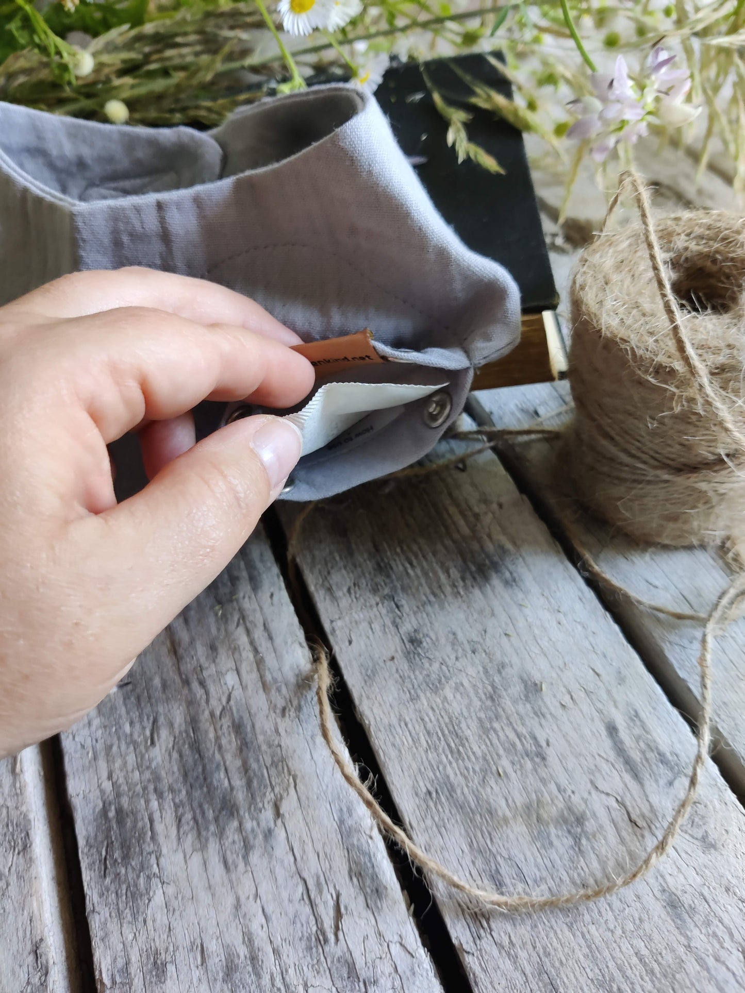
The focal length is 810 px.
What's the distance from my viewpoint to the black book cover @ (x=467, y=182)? 0.303 metres
